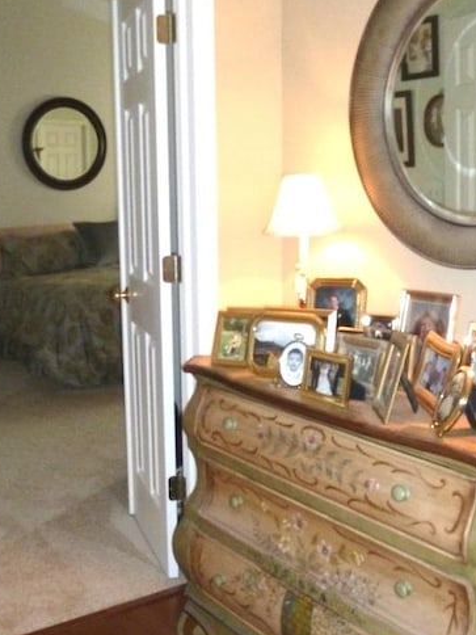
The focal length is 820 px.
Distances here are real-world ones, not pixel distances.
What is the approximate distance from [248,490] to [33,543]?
1326 mm

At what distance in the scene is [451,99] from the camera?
2.15 m

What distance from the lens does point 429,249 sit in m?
2.21

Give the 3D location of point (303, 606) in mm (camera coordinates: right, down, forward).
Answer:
(154, 686, 1947)

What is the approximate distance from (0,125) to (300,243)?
17.0ft

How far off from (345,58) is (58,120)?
5221 mm

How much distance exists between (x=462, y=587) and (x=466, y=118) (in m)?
1.15

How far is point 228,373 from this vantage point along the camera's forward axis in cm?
219

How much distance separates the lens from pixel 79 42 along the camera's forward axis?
7248 millimetres

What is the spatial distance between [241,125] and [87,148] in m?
5.10

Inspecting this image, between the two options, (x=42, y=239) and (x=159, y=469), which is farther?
(x=42, y=239)

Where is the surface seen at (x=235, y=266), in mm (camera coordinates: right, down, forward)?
(-10, -166, 2693)

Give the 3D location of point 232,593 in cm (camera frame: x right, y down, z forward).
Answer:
(-1, 73, 216)

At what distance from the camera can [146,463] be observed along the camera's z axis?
300 centimetres

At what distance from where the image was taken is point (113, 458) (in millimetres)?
4031

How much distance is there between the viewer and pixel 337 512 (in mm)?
1848

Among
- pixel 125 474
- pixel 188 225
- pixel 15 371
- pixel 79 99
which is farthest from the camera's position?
pixel 79 99

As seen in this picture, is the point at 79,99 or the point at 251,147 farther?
the point at 79,99

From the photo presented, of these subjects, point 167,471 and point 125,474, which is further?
point 125,474

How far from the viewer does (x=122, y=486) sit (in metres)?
3.66

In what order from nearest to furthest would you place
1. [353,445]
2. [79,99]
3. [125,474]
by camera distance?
[353,445], [125,474], [79,99]

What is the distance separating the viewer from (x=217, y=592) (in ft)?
7.28

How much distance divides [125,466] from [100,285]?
2.00 metres
